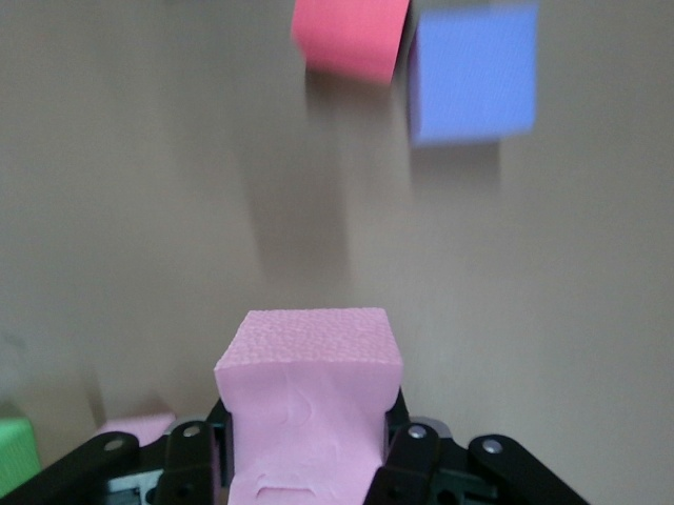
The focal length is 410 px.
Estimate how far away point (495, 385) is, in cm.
30.8
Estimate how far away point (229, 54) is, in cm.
27.9
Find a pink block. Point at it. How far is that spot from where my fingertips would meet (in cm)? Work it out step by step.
Where the fingertips would meet: pixel (314, 411), depth ≈ 16.4 cm
Pink block: pixel (308, 379), depth ≈ 12.5 cm
Forward = object depth - fingertip depth = 12.5 - 16.4 = -3.9 cm
Right of the fingertips ≈ 0.0 cm
Down from the fingertips ≈ -2.5 cm
Straight-line distance = √(forward² + right² + down²) = √((-3.9)² + 0.0² + (-2.5)²) = 4.6 cm
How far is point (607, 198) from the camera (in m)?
0.279
